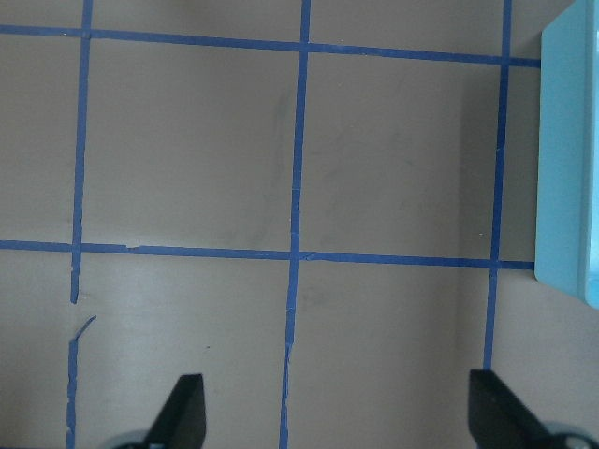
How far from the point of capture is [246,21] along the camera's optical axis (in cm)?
49.0

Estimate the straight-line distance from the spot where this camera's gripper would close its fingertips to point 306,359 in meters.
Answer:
0.36

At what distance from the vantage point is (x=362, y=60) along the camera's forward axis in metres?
0.50

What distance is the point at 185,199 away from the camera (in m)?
0.49

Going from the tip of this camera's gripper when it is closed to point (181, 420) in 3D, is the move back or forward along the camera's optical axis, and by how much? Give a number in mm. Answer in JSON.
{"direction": "back", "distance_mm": 42}

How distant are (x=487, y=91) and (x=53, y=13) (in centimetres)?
49.8

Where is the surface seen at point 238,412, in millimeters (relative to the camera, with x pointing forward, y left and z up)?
(506, 74, -219)

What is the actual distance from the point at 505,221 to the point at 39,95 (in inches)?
21.70

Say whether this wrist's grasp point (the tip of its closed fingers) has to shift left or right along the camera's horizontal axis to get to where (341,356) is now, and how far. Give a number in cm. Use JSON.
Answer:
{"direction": "right", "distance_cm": 3.5}

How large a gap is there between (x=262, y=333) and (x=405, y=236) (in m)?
0.20

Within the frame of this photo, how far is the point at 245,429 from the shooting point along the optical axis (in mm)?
507

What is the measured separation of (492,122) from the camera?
20.05 inches

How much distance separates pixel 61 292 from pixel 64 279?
15mm

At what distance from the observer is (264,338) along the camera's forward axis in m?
0.51

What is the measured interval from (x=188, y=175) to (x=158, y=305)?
152 millimetres

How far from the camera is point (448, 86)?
50.5 centimetres

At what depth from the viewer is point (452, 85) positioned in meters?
0.51

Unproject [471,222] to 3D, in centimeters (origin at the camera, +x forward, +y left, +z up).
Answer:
(51.2, -20.0, 0.3)

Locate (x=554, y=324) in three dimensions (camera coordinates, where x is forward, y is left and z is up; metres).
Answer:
(0.522, -0.304, -0.120)

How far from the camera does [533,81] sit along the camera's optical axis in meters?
0.51

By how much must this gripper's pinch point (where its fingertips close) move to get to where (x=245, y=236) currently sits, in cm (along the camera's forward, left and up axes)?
(33.9, 7.6, 4.4)

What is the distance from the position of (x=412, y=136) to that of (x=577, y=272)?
0.726 ft
